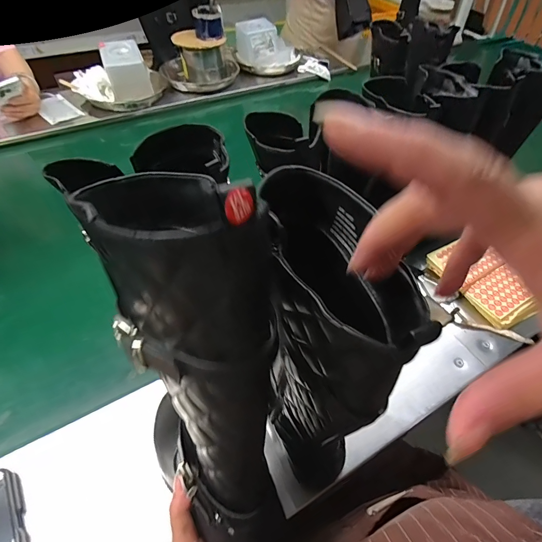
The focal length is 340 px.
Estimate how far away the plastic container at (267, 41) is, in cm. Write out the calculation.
Edges: (236, 48), (292, 48)
Physical span ≈ 19.6 cm
Apparent span = 292 - 236 = 56 px
Depth = focal length * physical span / apparent span = 340 * 19.6 / 56 = 119.0 cm
